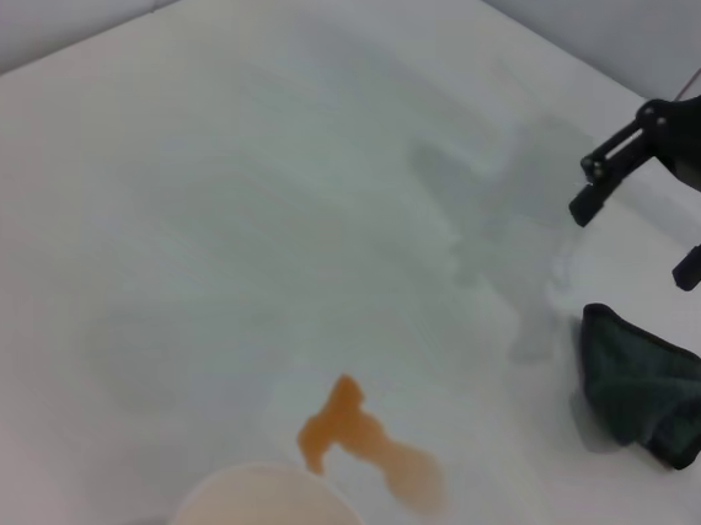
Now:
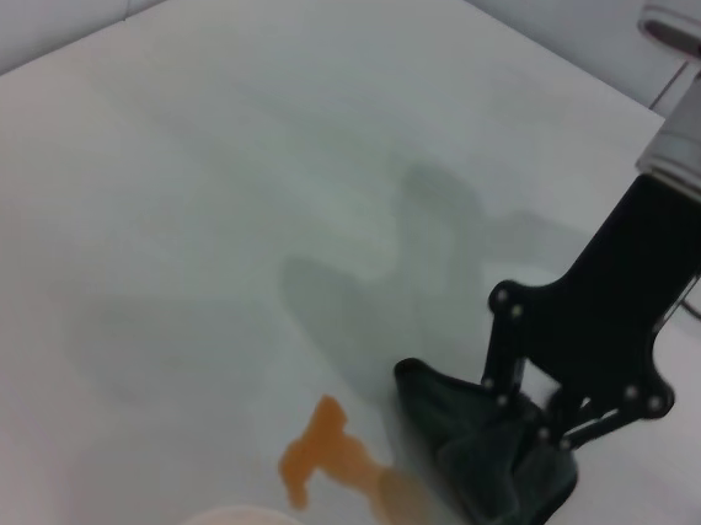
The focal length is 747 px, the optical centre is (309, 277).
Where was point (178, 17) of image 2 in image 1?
[203, 13]
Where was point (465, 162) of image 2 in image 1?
[481, 158]
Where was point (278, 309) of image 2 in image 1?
[298, 291]
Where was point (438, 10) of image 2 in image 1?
[456, 12]
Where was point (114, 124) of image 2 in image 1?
[142, 113]
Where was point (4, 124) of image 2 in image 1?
[36, 110]
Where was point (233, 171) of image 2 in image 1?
[255, 160]
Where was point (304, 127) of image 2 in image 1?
[324, 120]
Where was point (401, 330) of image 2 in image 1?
[417, 315]
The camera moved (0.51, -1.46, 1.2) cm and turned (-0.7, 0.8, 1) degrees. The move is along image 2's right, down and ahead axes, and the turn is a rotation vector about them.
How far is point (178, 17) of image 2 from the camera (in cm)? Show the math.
Match in image 1: (203, 13)
Lens distortion: small
With the camera's turn undone = (203, 13) rotated by (0.7, -0.8, -1) degrees = (187, 4)
Shift in y = 4 - 17 = -13 px
Pixels from centre = 4 - 277 = -273 px
Depth = (focal length × move down - pixels from centre × move ahead) / shift = (747 × (-1.46) - (-273) × 1.2) / (-13) = (-1090.62 - (-327.6)) / (-13) = -763.02 / (-13) = 58.7 cm
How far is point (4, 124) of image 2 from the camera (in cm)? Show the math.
Match in image 1: (36, 110)
Lens distortion: small
With the camera's turn undone = (36, 110) rotated by (0.7, -0.8, -1) degrees = (20, 104)
Shift in y = 104 - 124 = -20 px
Pixels from centre = 104 - 277 = -173 px
Depth = (focal length × move down - pixels from centre × move ahead) / shift = (747 × (-1.46) - (-173) × 1.2) / (-20) = (-1090.62 - (-207.6)) / (-20) = -883.02 / (-20) = 44.2 cm
